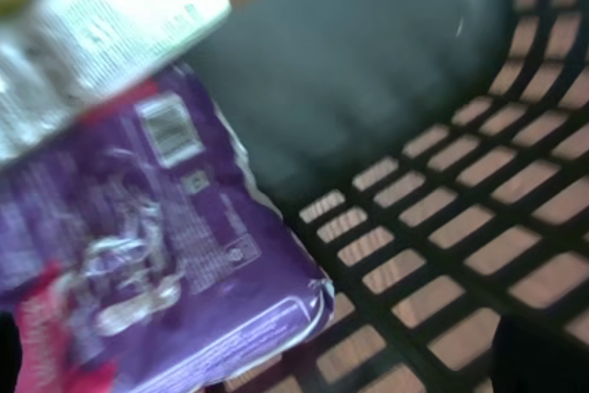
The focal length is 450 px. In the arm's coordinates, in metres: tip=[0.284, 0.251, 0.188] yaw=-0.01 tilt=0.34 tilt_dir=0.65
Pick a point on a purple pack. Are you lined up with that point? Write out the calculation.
Purple pack: pixel (155, 279)
Where the gripper would land: (186, 213)
Error right in the picture ≈ -0.013 m
Error up in the picture ≈ -0.020 m
Picture right, in the arm's axes = (cos(yaw), sin(yaw)) = (cos(-0.01), sin(-0.01)) = (1.000, -0.010)
Picture up, in the arm's axes = (-sin(yaw), cos(yaw)) = (0.010, 1.000)
Move = error right × picture right + error up × picture up = -0.013 × (1.000, -0.010) + (-0.020) × (0.010, 1.000) = (-0.013, -0.020) m
Goal = tip + move = (0.284, 0.251) + (-0.013, -0.020) = (0.271, 0.231) m
Distance to move = √((-0.013)² + (-0.020)²) = 0.024 m
Lined up (within 0.02 m)? 0.024 ≥ 0.02, so no
